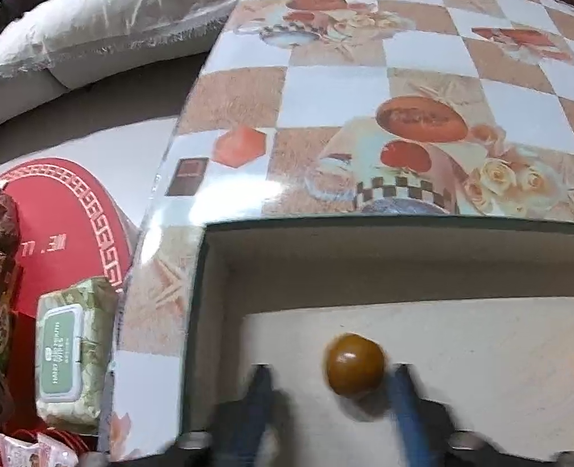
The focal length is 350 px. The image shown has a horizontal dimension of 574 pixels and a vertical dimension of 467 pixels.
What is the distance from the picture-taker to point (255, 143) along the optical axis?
0.625 ft

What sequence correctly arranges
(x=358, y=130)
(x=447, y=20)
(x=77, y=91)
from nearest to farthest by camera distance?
1. (x=358, y=130)
2. (x=447, y=20)
3. (x=77, y=91)

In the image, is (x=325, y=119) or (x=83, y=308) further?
(x=83, y=308)

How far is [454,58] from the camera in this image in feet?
0.706

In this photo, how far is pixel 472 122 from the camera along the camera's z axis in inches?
7.17

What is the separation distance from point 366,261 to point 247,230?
5.0 centimetres

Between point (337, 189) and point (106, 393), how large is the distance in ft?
0.496

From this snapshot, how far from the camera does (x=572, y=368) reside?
0.357ft

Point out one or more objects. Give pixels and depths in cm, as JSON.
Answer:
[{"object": "brownish-green tomato", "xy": [355, 364], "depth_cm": 10.6}]

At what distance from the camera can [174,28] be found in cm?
81.1

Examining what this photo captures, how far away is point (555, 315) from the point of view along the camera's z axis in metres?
0.122

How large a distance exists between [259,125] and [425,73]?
11.6cm

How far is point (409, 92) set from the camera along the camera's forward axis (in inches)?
7.81

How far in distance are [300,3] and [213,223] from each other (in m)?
0.256

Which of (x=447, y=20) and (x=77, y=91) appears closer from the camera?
(x=447, y=20)

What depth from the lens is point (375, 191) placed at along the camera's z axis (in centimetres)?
16.6

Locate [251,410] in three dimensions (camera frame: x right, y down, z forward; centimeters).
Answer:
(-1.1, 4.8, 8.7)

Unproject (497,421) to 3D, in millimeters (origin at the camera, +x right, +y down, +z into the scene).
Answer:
(82, 73, 105)
